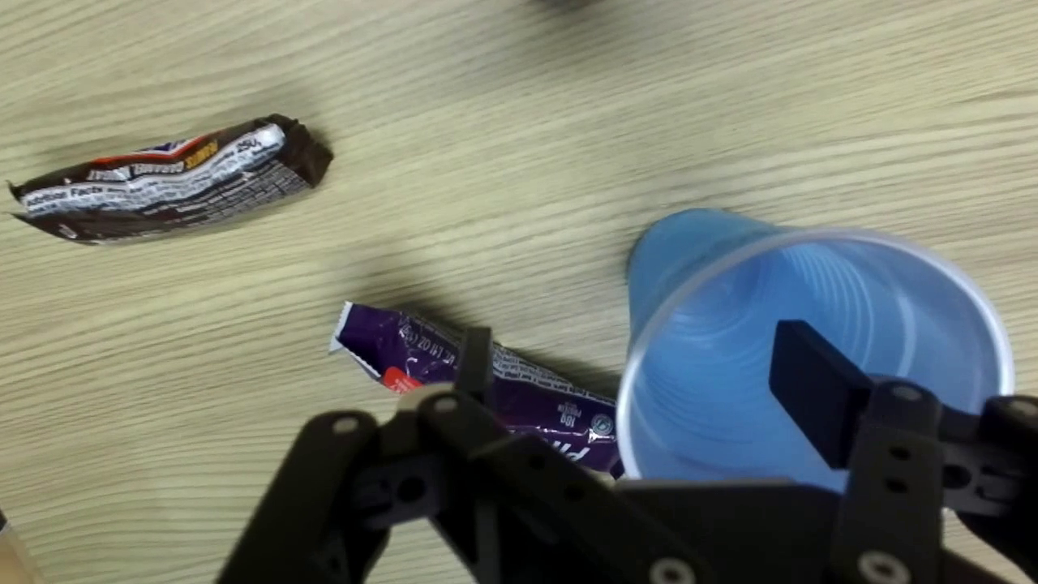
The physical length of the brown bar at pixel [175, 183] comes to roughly 0.123 metres.
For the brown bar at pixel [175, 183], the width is 0.034 metres.
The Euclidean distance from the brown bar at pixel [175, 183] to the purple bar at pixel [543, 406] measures 0.170 metres.
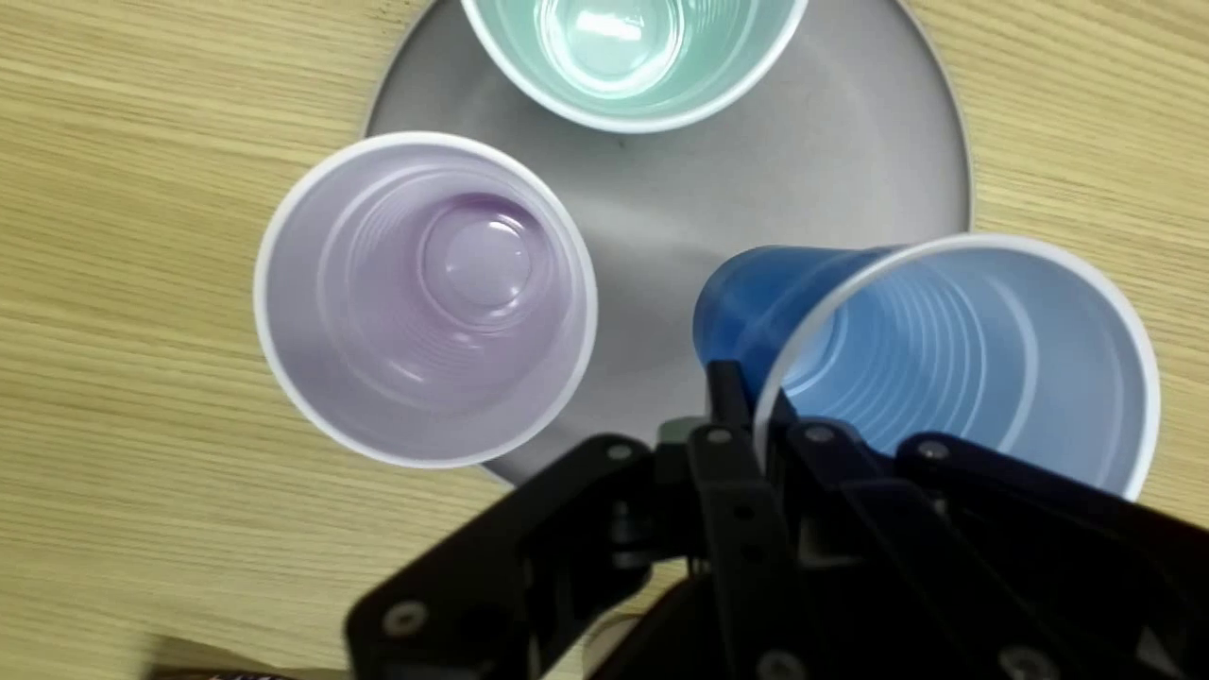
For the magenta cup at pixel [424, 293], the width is 0.093 metres.
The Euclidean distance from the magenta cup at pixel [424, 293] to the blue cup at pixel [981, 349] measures 0.215 metres.
